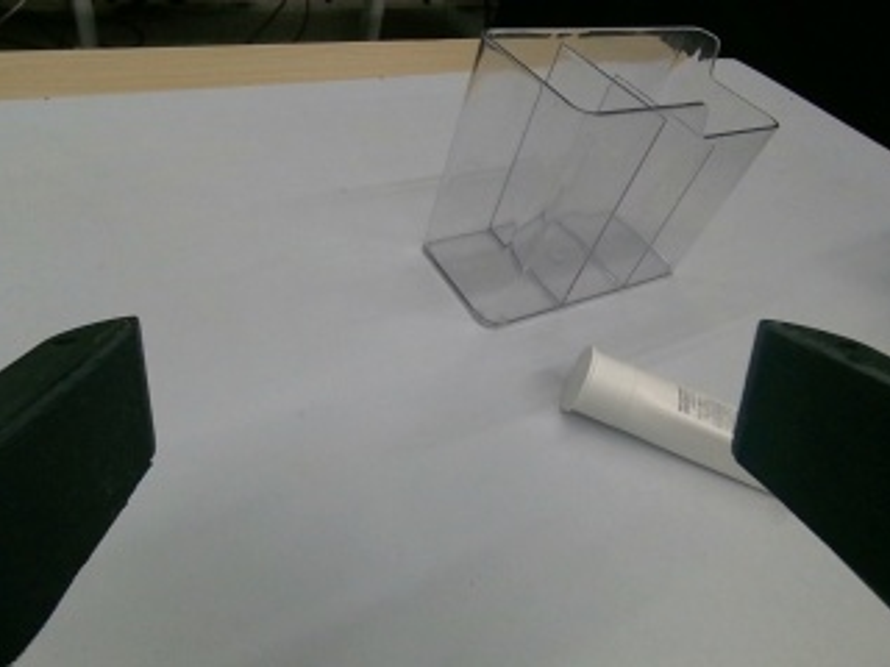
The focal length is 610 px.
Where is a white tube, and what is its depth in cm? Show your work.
Location: (646, 407)
Edge pixels: (659, 445), (683, 386)
Span in the image = √((683 - 659)² + (445 - 386)²) = 64 px
Physical span ≈ 2.4 cm
Distance = focal length · physical span / span in the image = 610 · 2.4 / 64 = 22.9 cm
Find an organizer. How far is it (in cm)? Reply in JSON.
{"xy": [610, 143], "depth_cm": 20.8}
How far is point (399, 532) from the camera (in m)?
0.194
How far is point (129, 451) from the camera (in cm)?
8.4
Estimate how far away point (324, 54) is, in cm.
45.7
